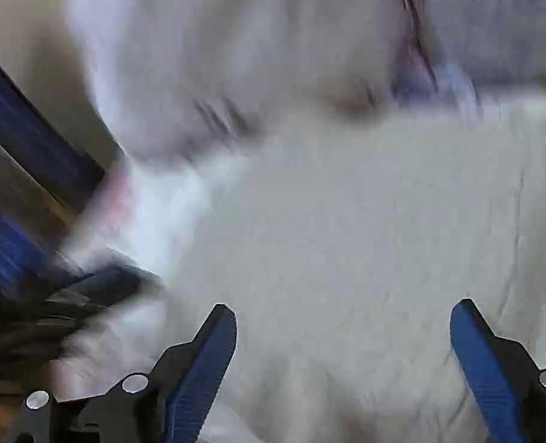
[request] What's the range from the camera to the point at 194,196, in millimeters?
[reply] 412 mm
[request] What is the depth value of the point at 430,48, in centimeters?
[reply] 22.6 cm
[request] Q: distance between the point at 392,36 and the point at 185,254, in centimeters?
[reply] 26.2 cm
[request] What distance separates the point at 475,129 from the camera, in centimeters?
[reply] 22.5 cm
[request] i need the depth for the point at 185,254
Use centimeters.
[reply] 34.5 cm
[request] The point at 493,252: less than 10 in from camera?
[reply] yes
